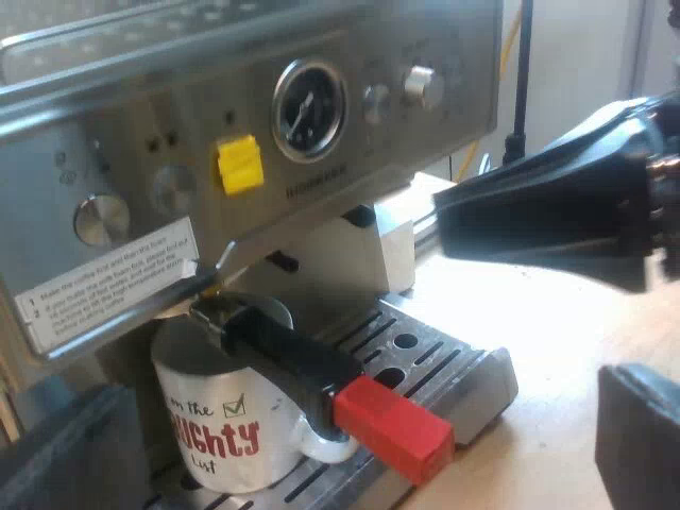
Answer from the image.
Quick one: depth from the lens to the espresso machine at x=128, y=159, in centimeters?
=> 22.6 cm
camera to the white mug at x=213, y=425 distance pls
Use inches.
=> 14.0 in
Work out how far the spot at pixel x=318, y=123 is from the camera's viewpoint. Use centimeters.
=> 28.9 cm
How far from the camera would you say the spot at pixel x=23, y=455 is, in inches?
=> 3.5 in
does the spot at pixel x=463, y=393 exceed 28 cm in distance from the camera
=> Yes
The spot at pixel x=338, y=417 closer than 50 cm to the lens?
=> Yes
